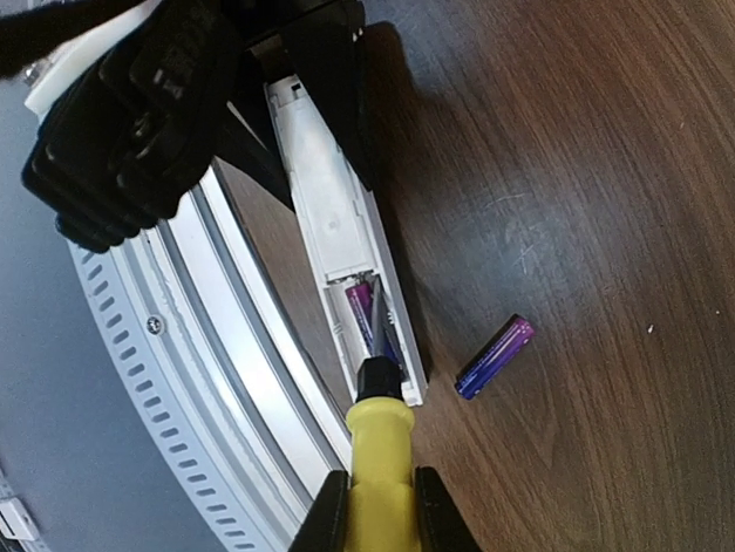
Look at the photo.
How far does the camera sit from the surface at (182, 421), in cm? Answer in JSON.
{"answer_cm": 20.6}
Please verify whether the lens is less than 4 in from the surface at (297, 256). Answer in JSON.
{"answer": false}
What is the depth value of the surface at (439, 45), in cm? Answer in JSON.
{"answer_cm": 15.9}
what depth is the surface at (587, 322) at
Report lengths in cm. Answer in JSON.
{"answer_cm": 15.8}
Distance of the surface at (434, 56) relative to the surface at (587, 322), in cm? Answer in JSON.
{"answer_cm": 13.8}
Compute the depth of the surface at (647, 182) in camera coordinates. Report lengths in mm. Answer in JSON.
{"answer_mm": 145}
